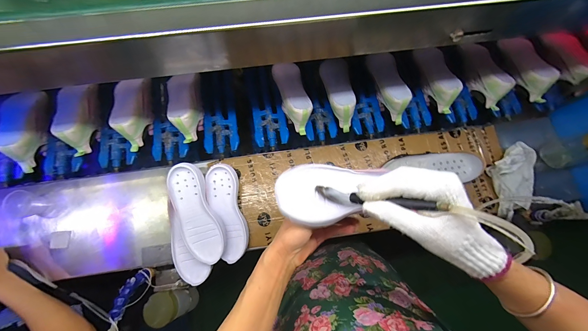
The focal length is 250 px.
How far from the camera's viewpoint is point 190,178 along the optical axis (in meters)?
0.568

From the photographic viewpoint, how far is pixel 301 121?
0.654 m

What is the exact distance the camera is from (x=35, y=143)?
609 mm

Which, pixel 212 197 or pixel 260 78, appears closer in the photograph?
pixel 212 197

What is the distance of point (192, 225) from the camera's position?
22.13 inches

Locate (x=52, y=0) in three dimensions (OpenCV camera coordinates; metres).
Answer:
(-0.273, -0.186, 0.281)

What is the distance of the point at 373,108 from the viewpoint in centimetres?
72.7

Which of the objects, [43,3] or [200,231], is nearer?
[43,3]

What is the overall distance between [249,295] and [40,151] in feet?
2.353

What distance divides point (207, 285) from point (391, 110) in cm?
106.2

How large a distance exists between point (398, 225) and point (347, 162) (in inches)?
15.61

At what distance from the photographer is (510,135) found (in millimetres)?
676

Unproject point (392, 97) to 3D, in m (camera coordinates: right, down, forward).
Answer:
(0.265, -0.184, 0.666)

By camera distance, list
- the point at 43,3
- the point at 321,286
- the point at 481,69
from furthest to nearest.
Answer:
the point at 481,69 → the point at 321,286 → the point at 43,3

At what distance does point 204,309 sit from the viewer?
1.093 m

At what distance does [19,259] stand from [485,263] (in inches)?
34.40

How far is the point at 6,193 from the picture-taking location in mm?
564

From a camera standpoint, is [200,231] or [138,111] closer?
[200,231]

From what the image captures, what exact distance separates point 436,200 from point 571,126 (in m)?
0.669

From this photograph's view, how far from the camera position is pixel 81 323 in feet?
1.668

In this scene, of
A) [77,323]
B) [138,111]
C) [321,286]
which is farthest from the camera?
[138,111]

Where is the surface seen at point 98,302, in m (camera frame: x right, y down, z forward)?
(-0.486, 0.340, 0.617)

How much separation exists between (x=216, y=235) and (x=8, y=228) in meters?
0.473
